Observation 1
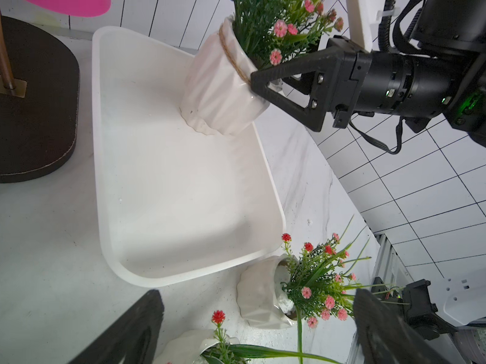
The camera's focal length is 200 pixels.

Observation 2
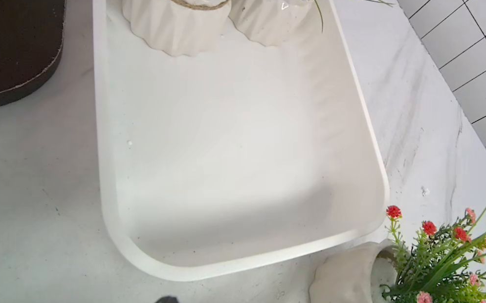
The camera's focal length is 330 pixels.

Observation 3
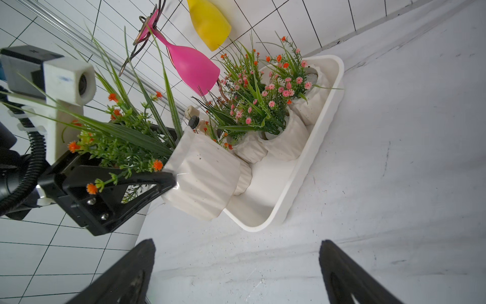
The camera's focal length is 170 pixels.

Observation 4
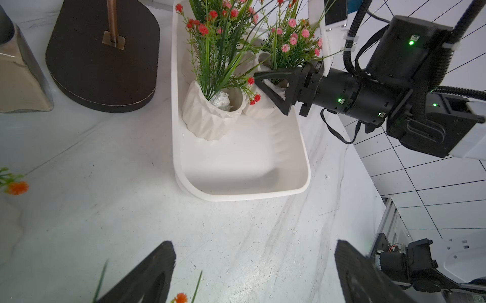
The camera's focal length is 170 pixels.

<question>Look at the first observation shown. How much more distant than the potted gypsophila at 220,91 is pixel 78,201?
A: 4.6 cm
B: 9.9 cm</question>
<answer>A</answer>
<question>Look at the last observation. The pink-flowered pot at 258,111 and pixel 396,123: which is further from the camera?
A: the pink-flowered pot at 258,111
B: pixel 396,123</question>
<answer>A</answer>
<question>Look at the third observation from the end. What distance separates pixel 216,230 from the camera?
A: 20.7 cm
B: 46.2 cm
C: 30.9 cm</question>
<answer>C</answer>
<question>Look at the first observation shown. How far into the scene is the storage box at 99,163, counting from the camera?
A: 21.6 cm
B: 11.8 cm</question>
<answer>A</answer>
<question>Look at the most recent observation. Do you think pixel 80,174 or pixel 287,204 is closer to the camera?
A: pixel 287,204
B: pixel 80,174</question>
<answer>B</answer>
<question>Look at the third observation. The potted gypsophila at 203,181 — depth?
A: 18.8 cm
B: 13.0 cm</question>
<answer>A</answer>
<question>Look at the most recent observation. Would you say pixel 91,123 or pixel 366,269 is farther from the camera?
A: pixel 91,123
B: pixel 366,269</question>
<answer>A</answer>
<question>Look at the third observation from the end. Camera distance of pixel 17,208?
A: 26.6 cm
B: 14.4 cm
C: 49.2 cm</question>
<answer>A</answer>
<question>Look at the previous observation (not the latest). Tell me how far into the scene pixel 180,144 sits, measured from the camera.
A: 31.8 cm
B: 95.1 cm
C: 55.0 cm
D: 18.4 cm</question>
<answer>D</answer>
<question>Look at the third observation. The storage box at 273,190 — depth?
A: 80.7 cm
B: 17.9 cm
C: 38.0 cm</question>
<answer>C</answer>
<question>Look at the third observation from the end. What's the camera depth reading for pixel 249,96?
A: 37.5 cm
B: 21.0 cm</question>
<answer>A</answer>
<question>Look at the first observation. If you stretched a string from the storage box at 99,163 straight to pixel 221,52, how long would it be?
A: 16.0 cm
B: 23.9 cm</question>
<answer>A</answer>
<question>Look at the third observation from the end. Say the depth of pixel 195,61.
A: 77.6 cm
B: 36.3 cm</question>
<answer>B</answer>
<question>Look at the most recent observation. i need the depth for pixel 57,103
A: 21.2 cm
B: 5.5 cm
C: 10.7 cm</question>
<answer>A</answer>
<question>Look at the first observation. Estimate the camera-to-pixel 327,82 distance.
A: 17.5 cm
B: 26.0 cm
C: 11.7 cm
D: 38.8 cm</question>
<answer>A</answer>
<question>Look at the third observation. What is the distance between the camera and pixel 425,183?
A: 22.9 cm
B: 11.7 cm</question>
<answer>A</answer>
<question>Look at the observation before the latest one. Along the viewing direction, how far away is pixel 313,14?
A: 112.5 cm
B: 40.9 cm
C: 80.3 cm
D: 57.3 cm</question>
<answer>B</answer>
